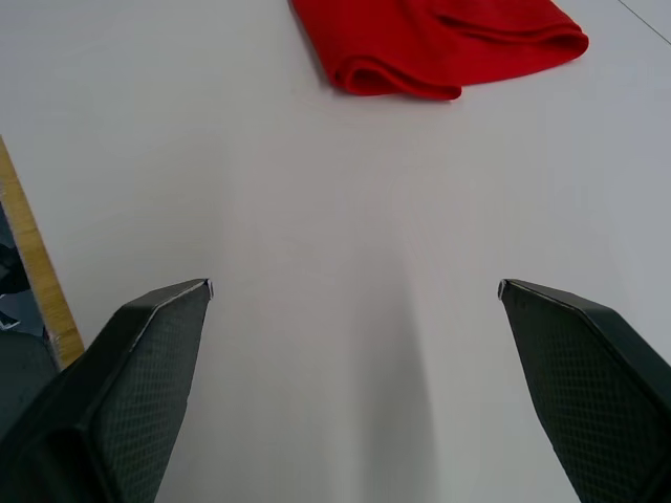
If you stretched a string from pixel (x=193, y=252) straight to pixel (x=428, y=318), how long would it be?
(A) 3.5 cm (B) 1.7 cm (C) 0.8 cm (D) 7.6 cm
(D) 7.6 cm
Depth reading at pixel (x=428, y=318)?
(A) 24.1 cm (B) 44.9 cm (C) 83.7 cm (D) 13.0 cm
(D) 13.0 cm
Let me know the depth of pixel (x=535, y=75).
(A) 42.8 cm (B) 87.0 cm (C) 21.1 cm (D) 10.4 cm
(C) 21.1 cm
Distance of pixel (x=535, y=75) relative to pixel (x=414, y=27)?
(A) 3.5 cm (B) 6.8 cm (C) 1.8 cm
(B) 6.8 cm
